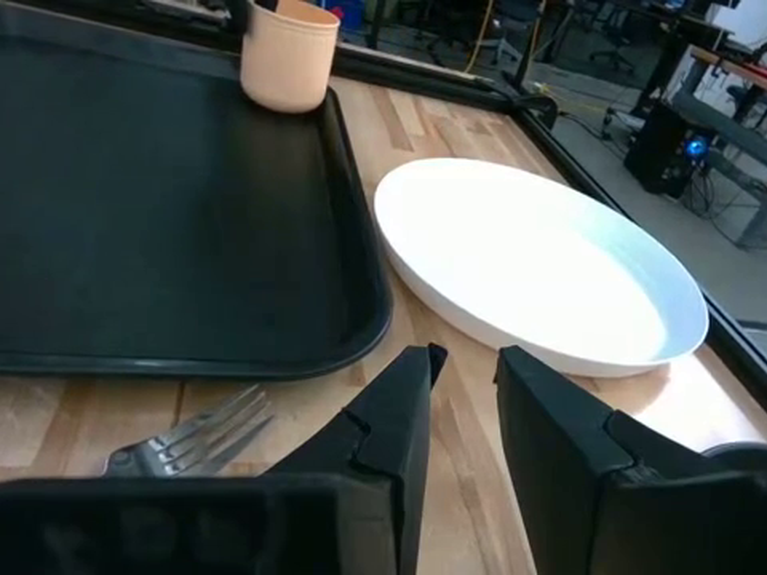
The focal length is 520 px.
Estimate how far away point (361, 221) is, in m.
0.36
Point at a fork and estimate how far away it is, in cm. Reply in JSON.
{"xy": [189, 452], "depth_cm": 21.2}
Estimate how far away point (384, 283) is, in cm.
30.7
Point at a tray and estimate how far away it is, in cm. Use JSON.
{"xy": [146, 233], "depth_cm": 32.3}
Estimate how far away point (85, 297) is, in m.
0.27
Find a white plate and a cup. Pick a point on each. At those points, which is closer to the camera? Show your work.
White plate: at (529, 264), depth ≈ 42.8 cm
Cup: at (288, 50), depth ≈ 47.9 cm
Depths: 42.8 < 47.9
Closer: white plate
